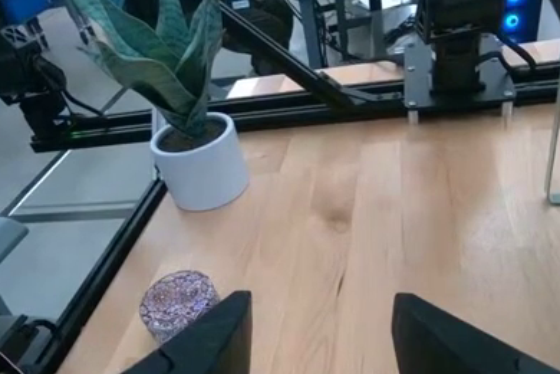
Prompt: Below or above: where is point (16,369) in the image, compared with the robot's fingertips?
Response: In the image, point (16,369) is below the robot's fingertips.

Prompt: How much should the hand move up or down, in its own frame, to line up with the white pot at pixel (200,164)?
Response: The gripper should go 2.0 inches down.

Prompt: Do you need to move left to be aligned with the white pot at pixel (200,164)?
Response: yes

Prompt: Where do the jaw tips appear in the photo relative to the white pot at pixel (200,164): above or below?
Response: In the photo, the jaw tips are below the white pot at pixel (200,164).

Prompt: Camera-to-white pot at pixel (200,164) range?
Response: Its depth is about 19.3 inches.

